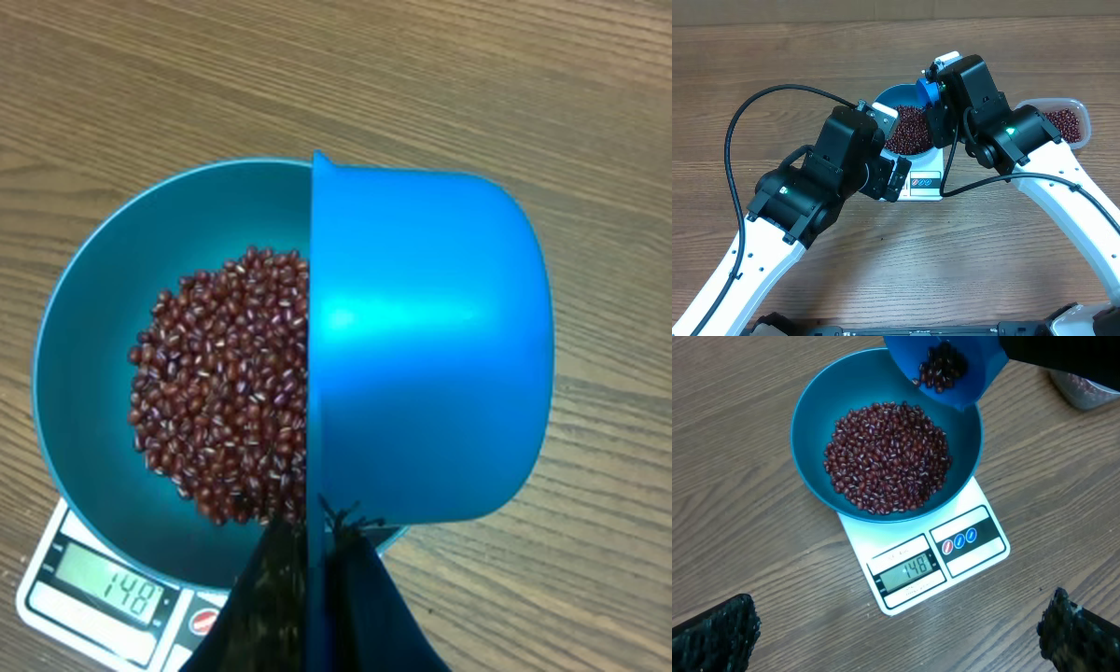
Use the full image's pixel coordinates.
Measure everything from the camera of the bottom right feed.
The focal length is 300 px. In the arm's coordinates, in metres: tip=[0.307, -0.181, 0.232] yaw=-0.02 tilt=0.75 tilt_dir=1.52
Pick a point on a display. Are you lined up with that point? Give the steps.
Display: pixel (906, 568)
Going straight down, the gripper lands at: (898, 600)
Error right in the picture ≈ 0.008 m
Error up in the picture ≈ 0.032 m
Picture right, in the arm's axes = (cos(yaw), sin(yaw)) = (cos(-0.02), sin(-0.02)) = (1.000, -0.020)
Picture up, in the arm's axes = (-sin(yaw), cos(yaw)) = (0.020, 1.000)
Move = error right · picture right + error up · picture up = 0.008 · (1.000, -0.020) + 0.032 · (0.020, 1.000) = (0.009, 0.032) m
New position = tip + move = (0.307, -0.181) + (0.009, 0.032) = (0.316, -0.149) m
Length of the move = √(0.009² + 0.032²) = 0.033 m
Lined up (within 0.02 m)? 0.033 ≥ 0.02, so no
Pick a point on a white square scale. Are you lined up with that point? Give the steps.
White square scale: pixel (980, 538)
Going straight down, the gripper lands at: (898, 600)
Error right in the picture ≈ 0.087 m
Error up in the picture ≈ 0.065 m
Picture right, in the arm's axes = (cos(yaw), sin(yaw)) = (cos(-0.02), sin(-0.02)) = (1.000, -0.020)
Picture up, in the arm's axes = (-sin(yaw), cos(yaw)) = (0.020, 1.000)
Move = error right · picture right + error up · picture up = 0.087 · (1.000, -0.020) + 0.065 · (0.020, 1.000) = (0.088, 0.063) m
New position = tip + move = (0.307, -0.181) + (0.088, 0.063) = (0.395, -0.118) m
Length of the move = √(0.088² + 0.063²) = 0.108 m
Lined up (within 0.02 m)? 0.108 ≥ 0.02, so no
